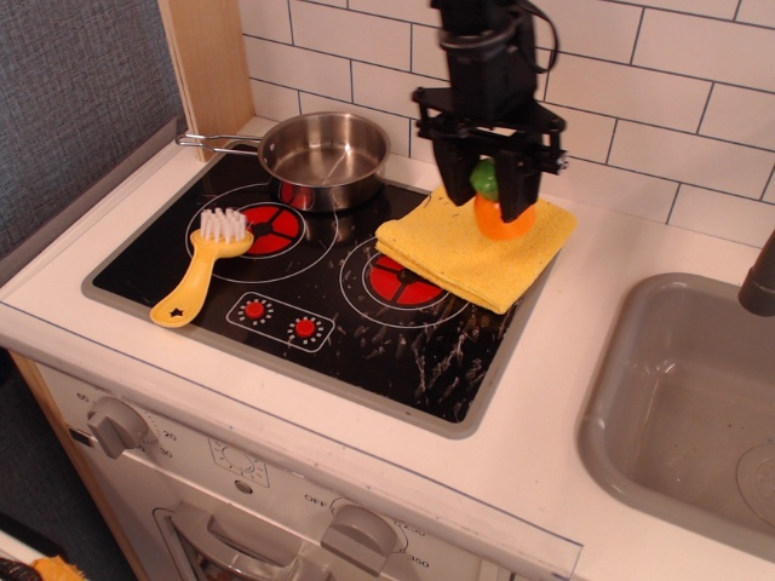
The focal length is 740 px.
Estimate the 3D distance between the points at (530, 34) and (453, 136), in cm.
7.0
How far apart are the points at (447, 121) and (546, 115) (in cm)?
6.4
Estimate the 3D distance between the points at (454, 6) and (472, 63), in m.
0.030
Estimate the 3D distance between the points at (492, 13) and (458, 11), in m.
0.017
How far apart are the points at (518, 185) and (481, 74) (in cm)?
6.5
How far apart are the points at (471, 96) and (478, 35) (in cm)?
3.4
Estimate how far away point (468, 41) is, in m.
0.371
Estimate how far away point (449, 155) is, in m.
0.436
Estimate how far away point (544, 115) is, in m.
0.392
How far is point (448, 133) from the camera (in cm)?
43.3
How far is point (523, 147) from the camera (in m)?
0.399
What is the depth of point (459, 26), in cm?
37.6
